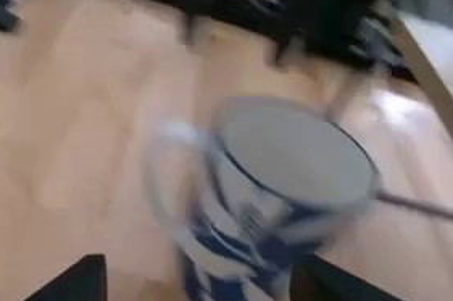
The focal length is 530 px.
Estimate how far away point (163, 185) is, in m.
0.383
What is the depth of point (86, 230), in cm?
33.1
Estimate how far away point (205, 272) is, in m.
0.288
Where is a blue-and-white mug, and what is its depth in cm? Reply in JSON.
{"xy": [290, 173], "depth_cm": 26.2}
